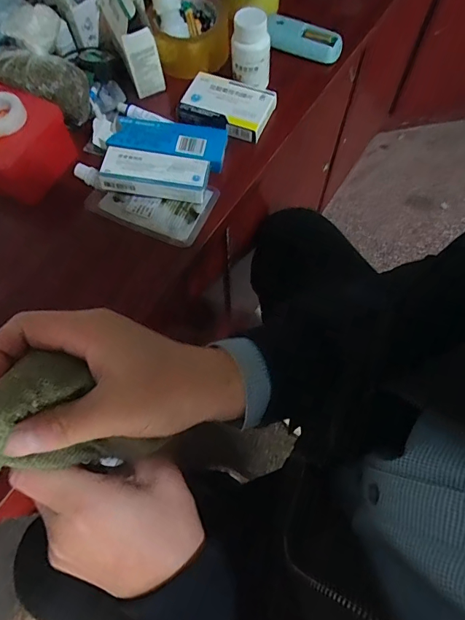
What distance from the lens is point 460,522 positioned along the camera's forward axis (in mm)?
206

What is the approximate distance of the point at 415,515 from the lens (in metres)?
0.225

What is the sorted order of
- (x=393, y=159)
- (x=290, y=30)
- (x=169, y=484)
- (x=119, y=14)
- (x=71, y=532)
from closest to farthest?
1. (x=71, y=532)
2. (x=169, y=484)
3. (x=119, y=14)
4. (x=290, y=30)
5. (x=393, y=159)

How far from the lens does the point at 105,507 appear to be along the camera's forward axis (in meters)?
0.223

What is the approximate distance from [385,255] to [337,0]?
1.984 ft

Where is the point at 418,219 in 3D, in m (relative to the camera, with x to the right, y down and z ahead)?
(0.521, -0.252, 1.156)

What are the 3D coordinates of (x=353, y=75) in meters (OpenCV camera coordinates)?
(0.177, -0.343, 0.604)

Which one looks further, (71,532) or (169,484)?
(169,484)

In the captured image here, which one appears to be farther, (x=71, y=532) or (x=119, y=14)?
(x=119, y=14)

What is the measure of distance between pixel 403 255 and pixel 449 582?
0.994m

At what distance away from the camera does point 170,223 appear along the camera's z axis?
17.08 inches

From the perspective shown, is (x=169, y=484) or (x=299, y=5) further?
(x=299, y=5)

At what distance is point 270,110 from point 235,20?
9.8 cm

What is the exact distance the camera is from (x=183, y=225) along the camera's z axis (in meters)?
0.431

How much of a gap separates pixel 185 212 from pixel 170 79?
20.7 centimetres

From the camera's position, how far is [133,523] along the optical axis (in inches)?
8.87

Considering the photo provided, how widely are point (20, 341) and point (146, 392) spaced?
7.5cm

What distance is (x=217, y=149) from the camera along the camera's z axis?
0.451 m

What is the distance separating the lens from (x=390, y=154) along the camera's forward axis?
1.205 metres

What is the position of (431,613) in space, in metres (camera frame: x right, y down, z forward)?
(0.106, 0.162, 0.221)

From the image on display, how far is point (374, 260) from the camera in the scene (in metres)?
1.083

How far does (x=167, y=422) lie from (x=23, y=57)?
1.407 feet

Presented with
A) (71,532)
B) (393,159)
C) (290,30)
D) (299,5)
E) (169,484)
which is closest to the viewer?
(71,532)
